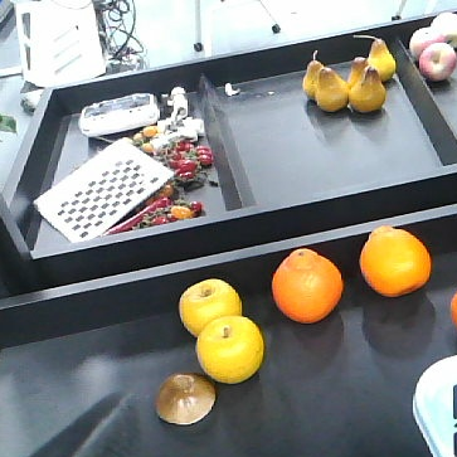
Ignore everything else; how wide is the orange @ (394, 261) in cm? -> Approximately 9.2 centimeters.
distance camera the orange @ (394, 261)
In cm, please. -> Approximately 78.8 centimeters.
